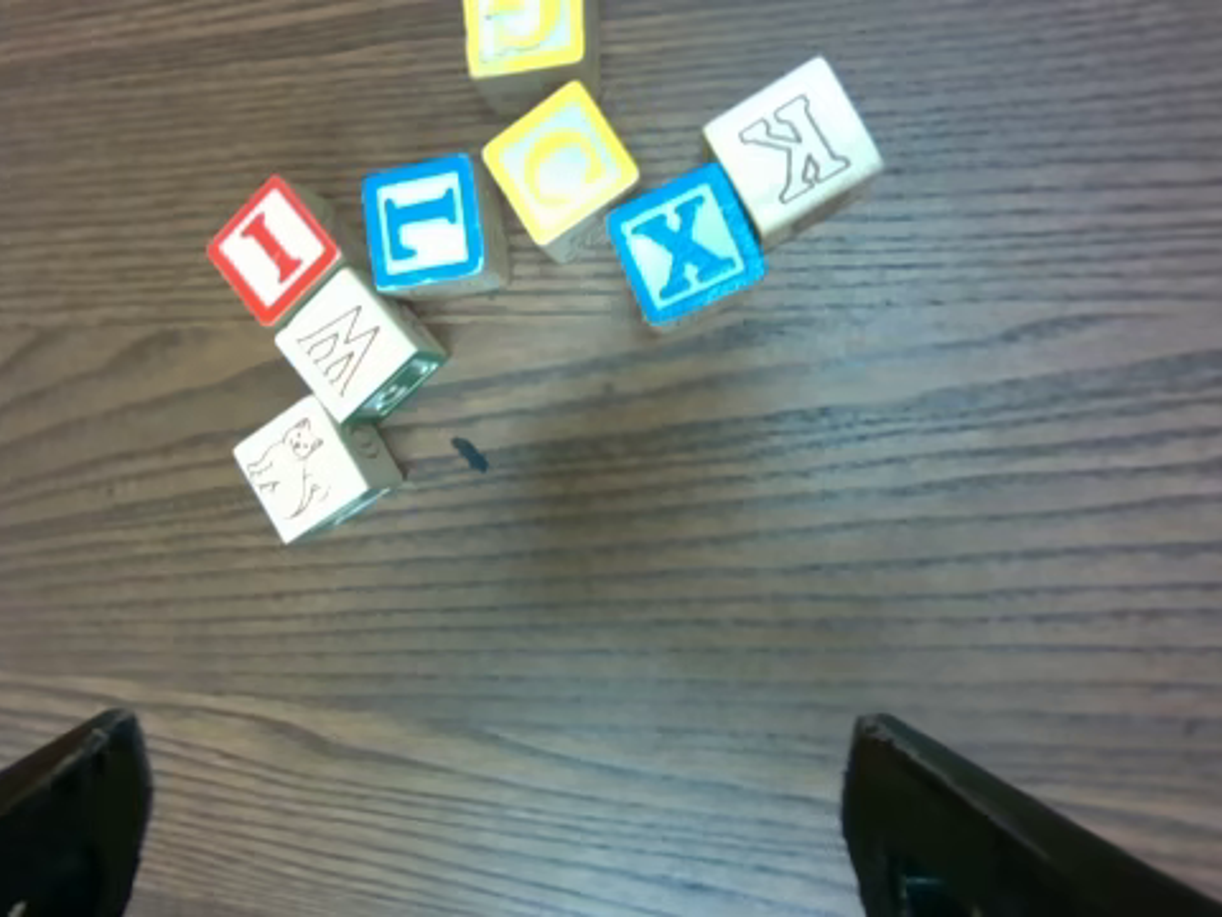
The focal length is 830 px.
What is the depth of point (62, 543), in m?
0.28
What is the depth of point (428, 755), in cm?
25.3
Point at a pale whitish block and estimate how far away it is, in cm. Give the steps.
Pixel: (790, 141)
Endpoints: (737, 188), (859, 115)
Size in pixels = √((859 - 737)² + (188 - 115)²) = 142 px
Actual size ≈ 3.0 cm
Distance = focal length · actual size / size in pixels = 830 · 3.0 / 142 = 17.5 cm
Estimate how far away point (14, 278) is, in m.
0.28
